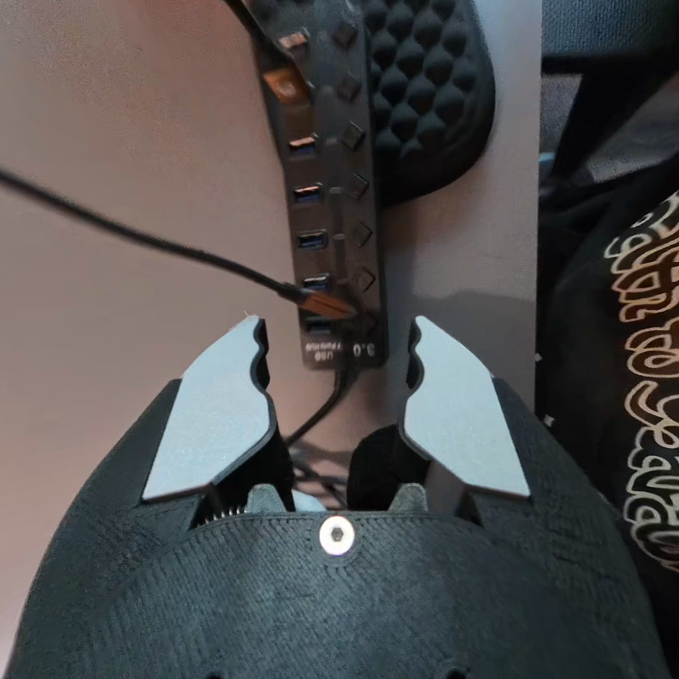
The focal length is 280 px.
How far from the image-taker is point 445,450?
6.8cm

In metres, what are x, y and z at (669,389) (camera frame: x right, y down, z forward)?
(0.173, 0.026, 0.149)

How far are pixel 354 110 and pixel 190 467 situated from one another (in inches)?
6.44

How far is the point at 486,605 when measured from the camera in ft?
0.137

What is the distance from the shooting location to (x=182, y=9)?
0.688 ft

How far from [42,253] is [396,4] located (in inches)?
11.82

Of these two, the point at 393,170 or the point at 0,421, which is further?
the point at 0,421

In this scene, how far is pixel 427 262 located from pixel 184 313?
0.545ft

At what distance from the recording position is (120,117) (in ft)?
0.713

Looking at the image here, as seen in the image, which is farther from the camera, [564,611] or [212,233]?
[212,233]

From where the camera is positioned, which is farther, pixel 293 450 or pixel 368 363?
pixel 293 450

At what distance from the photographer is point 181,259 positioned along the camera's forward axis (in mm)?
202

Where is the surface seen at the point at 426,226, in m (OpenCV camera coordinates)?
(0.052, -0.067, 0.169)

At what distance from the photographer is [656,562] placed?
137 mm

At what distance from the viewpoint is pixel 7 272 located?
0.768 ft

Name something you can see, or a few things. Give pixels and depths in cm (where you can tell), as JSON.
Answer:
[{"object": "desk", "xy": [128, 147], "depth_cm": 21.5}, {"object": "cable", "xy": [147, 235]}, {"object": "hub", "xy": [330, 205], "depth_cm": 14.6}]

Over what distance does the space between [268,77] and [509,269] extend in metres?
0.160

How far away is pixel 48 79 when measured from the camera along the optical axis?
0.767ft
